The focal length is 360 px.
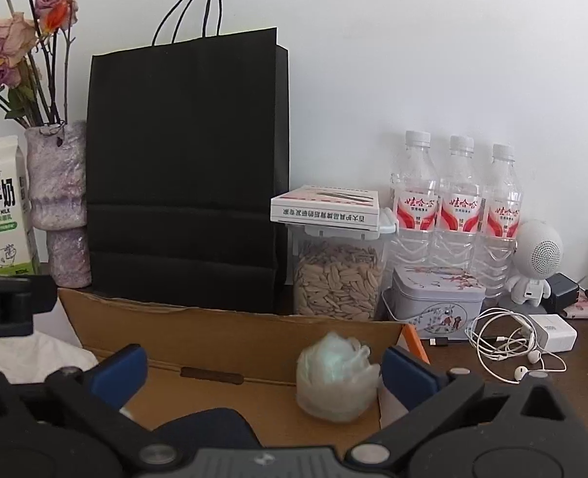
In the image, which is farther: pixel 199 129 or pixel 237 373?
pixel 199 129

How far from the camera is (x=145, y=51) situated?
0.370m

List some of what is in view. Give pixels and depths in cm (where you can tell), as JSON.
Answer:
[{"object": "dark wooden desk", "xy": [580, 403]}, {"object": "pale green wrapped ball", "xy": [336, 380], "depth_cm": 23.7}, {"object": "dark navy rounded pouch", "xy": [206, 427], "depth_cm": 20.6}]

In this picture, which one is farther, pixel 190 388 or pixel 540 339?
pixel 540 339

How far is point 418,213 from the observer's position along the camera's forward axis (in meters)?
0.432

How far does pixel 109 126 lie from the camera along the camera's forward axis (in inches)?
15.41

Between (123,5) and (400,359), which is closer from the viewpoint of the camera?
(400,359)

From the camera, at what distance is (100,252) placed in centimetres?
43.4

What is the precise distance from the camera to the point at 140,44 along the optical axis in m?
0.455

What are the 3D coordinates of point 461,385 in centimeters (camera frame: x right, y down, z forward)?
(4.4, 3.6, 8.0)

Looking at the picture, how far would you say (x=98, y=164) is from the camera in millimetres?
404

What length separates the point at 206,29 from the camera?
0.440 meters

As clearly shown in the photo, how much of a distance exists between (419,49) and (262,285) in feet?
1.231

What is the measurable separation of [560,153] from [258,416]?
542mm

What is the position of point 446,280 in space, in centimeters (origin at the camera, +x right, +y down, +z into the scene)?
(17.8, 4.5, 39.4)

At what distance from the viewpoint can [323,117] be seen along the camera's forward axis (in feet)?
1.523

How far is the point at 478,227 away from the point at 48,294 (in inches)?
18.52

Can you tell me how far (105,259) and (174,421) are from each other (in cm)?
29.9
